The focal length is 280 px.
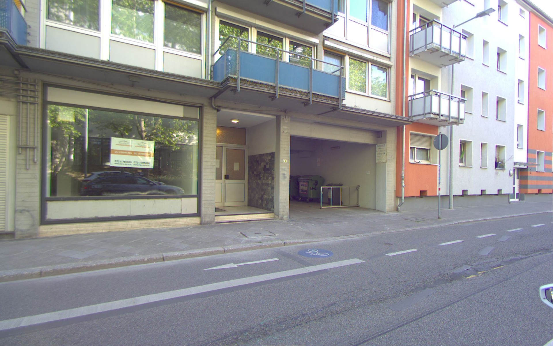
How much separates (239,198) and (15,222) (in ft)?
22.0

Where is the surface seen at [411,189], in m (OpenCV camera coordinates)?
(6.00, 0.64, 12.79)

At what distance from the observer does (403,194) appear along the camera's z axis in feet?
42.1

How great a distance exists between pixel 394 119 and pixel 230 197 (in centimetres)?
709

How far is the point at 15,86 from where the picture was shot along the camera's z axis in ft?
20.0

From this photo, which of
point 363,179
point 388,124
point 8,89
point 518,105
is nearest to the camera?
point 8,89

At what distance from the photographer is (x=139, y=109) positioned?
7.39 metres

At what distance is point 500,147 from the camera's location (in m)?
17.2

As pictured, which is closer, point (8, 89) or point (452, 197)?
point (8, 89)

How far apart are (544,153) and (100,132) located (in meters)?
28.8

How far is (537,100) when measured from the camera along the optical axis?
19665 mm

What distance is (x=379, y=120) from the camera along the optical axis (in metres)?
11.3

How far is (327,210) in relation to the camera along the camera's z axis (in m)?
11.3

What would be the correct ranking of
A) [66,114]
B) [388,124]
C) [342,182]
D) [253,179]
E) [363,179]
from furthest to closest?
[342,182] → [363,179] → [388,124] → [253,179] → [66,114]

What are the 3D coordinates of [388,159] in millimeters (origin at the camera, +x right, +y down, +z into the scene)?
(4759, -635, 12222)

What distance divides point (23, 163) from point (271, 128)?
6.56m

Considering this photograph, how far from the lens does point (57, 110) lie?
22.4 ft

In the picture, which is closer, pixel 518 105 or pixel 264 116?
pixel 264 116

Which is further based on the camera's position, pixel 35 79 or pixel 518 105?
pixel 518 105

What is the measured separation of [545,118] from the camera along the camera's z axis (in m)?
20.5

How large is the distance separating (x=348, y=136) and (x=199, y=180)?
6.54 m

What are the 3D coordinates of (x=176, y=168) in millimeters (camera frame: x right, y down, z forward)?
(-3914, -236, 10905)

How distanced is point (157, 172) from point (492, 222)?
53.3 ft
